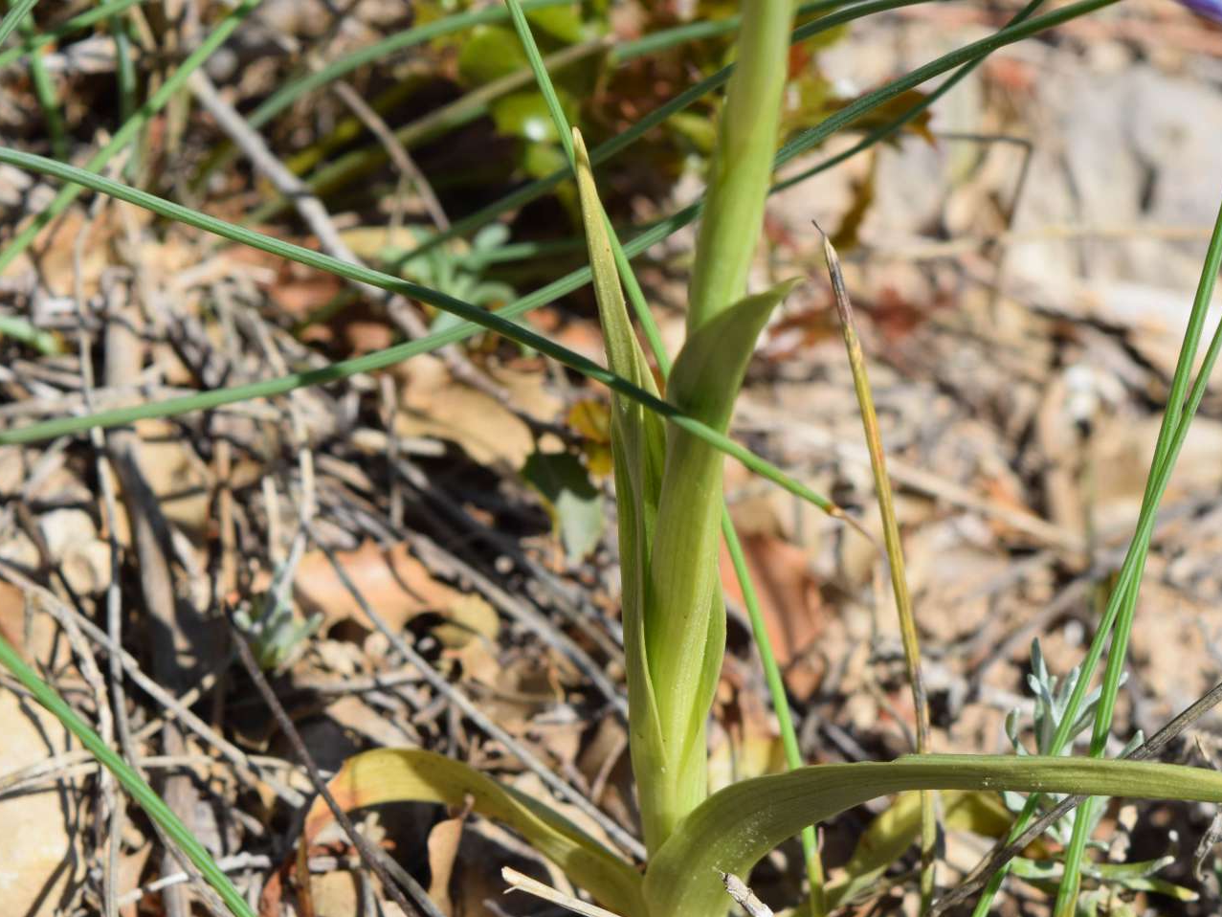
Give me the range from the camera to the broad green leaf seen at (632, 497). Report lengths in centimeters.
19.4 cm.

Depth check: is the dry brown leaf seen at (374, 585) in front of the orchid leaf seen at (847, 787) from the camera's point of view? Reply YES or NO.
NO.

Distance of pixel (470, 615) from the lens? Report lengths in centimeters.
29.1 cm.

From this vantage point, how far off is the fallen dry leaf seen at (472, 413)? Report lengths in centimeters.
31.6 cm.

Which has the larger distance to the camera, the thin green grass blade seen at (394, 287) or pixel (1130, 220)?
Pixel (1130, 220).

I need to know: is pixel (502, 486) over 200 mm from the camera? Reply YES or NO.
YES.

